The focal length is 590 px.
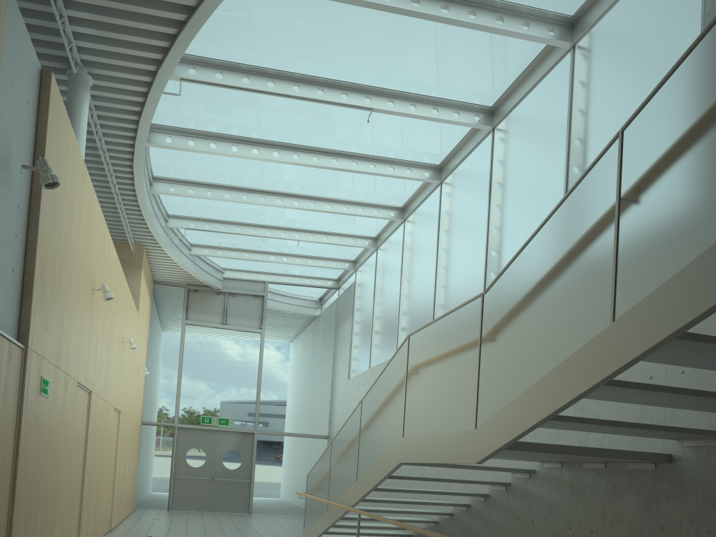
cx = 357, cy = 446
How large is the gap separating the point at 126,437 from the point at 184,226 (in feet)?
14.1

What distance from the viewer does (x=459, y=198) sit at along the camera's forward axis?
8773 mm

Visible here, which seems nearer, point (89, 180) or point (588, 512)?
point (588, 512)

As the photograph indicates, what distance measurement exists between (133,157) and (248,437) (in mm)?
8208

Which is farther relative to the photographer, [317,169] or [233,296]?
[233,296]

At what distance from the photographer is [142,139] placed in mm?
7566

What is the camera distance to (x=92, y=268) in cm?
658

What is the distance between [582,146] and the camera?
5952 millimetres

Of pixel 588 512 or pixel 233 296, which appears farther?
pixel 233 296

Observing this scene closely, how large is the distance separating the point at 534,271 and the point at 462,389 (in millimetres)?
1122

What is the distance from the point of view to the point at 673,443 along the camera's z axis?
177 inches

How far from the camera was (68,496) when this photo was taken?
633 centimetres

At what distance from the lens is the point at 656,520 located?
182 inches

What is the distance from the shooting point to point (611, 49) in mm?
5616

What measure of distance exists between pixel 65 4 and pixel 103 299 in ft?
10.0

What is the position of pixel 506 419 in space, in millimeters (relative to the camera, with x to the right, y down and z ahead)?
(962, -171, 3847)

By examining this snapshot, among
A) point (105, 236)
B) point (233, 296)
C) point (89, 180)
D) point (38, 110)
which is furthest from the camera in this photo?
point (233, 296)

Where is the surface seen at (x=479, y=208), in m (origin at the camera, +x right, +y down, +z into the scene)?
(1.66, -3.24, 8.11)

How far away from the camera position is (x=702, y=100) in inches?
98.8

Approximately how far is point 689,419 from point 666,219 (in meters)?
2.18

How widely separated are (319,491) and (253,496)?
21.4ft

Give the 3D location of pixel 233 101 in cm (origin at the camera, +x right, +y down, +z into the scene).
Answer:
(-160, -443, 763)

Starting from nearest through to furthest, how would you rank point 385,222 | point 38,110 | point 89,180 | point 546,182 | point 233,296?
point 38,110 < point 89,180 < point 546,182 < point 385,222 < point 233,296
